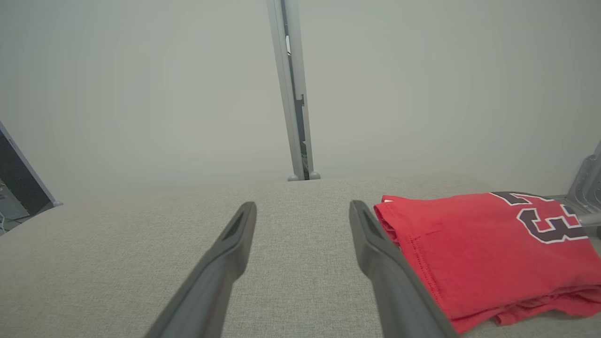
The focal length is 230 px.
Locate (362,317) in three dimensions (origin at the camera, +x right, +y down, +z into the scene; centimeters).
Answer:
(6.2, 13.2, 23.3)

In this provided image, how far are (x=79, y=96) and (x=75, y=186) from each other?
1.196ft

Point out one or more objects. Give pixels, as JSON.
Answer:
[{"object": "grey metal bracket", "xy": [590, 180]}]

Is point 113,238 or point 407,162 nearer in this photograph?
point 113,238

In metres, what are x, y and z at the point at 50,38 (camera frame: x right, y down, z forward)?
(-0.734, -0.435, 0.617)

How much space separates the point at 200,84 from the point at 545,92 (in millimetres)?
1004

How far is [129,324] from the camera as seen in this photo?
249 mm

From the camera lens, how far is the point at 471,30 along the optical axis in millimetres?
574

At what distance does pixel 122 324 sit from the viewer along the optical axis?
25.0 cm

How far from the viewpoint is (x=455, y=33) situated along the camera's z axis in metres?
0.582

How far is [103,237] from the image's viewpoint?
39.9 centimetres

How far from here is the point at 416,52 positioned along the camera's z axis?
614 millimetres

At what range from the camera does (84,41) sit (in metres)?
0.624

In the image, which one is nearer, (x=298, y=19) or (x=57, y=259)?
(x=57, y=259)

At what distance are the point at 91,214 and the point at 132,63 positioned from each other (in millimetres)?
454

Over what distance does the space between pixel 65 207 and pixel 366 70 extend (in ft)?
2.919

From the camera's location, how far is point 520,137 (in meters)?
0.696

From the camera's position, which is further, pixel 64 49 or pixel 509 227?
pixel 64 49
